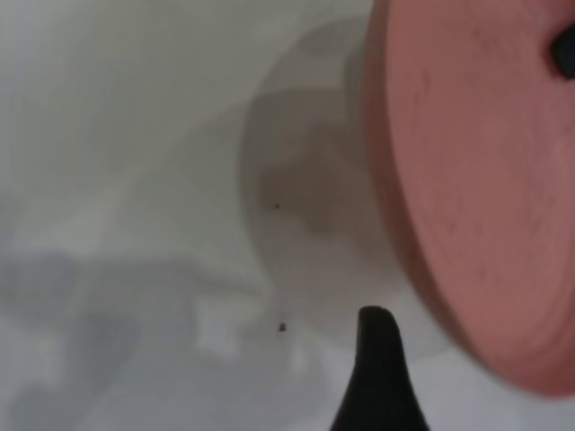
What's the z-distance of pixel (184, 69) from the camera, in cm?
Approximately 29.9cm.
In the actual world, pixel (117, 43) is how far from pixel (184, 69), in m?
0.036m or so.
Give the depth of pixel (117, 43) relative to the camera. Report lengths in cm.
About 28.9cm from the camera.
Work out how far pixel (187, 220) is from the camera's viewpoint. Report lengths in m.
0.287m or so.
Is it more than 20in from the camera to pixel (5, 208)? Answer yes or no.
No
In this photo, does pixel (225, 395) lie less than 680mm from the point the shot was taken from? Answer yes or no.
Yes
